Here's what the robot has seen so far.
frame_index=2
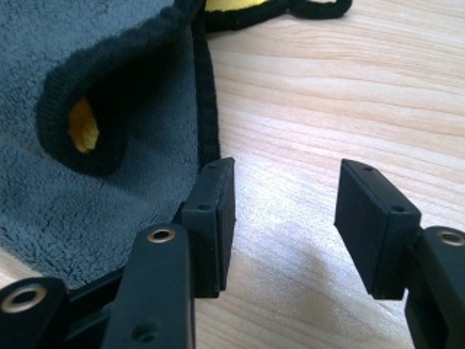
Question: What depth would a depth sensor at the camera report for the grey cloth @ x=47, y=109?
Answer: Depth: 8.7cm.

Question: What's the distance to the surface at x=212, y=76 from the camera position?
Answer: 16.6cm, roughly.

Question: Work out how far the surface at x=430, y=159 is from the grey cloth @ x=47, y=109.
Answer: About 14.8cm apart.

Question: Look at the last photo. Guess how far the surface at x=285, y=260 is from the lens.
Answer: Roughly 11.8cm from the viewpoint.

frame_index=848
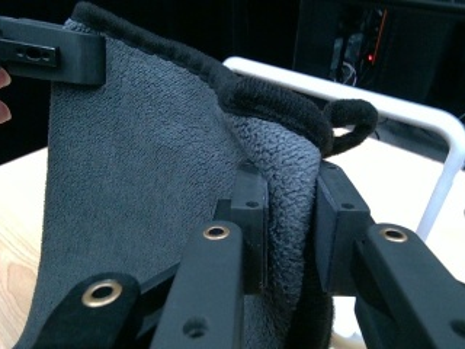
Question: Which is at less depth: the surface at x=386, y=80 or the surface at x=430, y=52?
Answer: The surface at x=430, y=52.

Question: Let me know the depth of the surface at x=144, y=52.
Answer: I'd say 15.8cm.

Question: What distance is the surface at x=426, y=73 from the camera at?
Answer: The surface at x=426, y=73 sits about 133.4cm away.

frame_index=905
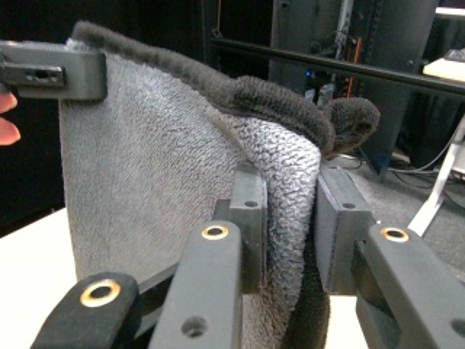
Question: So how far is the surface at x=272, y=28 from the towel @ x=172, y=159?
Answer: ~136.4cm

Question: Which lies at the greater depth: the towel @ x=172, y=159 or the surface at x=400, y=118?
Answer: The surface at x=400, y=118, it's more distant.

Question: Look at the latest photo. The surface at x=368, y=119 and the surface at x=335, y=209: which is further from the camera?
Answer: The surface at x=368, y=119 is more distant.

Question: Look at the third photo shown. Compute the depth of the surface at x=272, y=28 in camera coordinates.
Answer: Roughly 133.9cm.

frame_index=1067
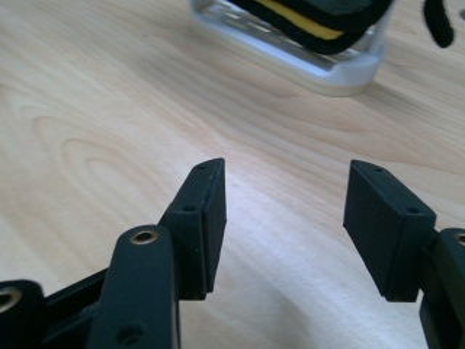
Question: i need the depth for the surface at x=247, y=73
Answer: Looks like 23.3cm.

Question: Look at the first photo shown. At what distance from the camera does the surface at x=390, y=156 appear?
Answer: I'd say 13.9cm.

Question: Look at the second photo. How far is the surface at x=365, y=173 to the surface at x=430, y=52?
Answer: I'd say 124.0cm.

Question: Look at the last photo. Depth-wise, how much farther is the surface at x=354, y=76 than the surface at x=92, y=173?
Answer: by 3.3cm

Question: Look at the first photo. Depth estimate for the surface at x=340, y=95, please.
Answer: Depth: 16.1cm.

